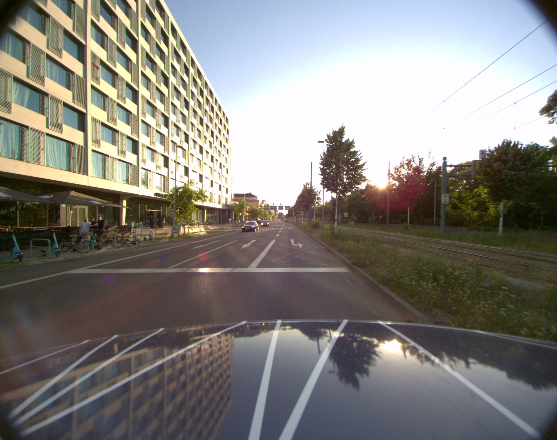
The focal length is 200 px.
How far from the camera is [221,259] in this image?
847 cm

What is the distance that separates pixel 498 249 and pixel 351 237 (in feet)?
25.3

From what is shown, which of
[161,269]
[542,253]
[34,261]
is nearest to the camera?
[161,269]

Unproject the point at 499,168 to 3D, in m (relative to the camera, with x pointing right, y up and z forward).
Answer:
(14.16, 3.43, 12.61)

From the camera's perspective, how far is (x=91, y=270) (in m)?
7.07

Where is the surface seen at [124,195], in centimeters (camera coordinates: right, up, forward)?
(-1774, 307, 2237)

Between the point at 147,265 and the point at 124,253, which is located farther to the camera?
the point at 124,253

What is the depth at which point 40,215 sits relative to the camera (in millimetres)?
21841

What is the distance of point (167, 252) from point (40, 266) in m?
4.52

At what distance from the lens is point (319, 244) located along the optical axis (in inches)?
501

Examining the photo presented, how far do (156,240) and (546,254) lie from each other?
23.5 metres

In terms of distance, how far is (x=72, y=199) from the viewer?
13.3m

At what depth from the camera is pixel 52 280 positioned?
602cm

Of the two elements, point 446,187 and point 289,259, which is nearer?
point 289,259

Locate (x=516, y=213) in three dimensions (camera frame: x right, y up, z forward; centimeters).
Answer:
(2939, 111, 2426)

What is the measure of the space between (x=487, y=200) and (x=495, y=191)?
655mm

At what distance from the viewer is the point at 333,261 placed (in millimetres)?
7705

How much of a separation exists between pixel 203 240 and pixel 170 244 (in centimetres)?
297

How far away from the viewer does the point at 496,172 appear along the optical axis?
12.7m

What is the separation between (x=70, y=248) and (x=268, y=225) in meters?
37.1

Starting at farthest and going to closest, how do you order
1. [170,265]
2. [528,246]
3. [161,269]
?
[528,246], [170,265], [161,269]

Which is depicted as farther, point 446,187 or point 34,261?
point 446,187

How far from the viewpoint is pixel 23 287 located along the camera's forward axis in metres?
5.37
